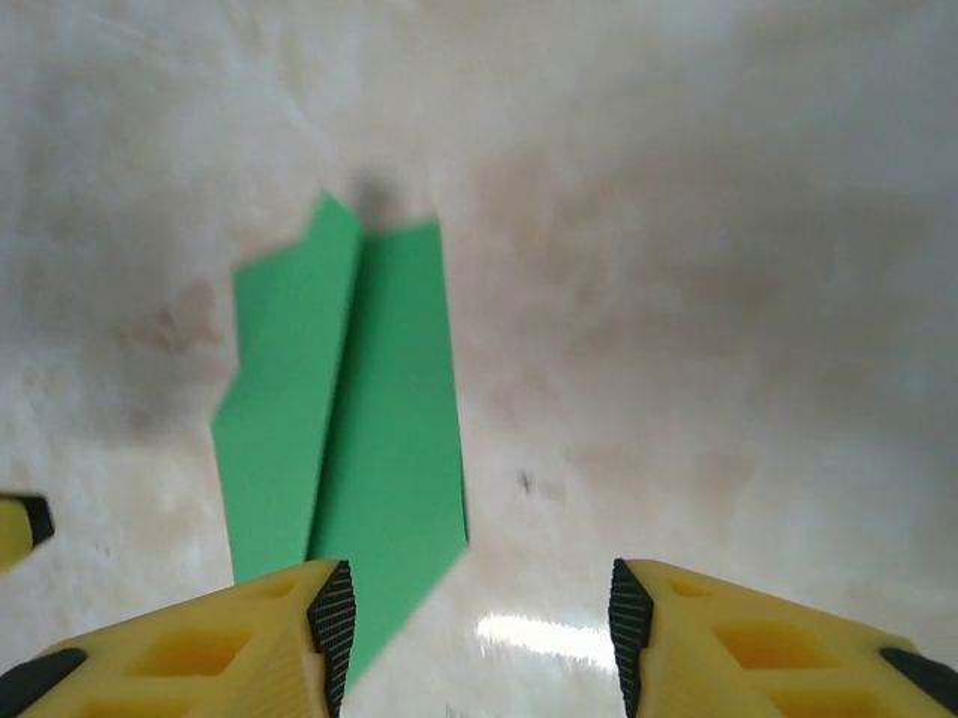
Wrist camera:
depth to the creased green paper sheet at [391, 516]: 18.5 centimetres
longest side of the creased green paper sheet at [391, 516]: 12.6 centimetres
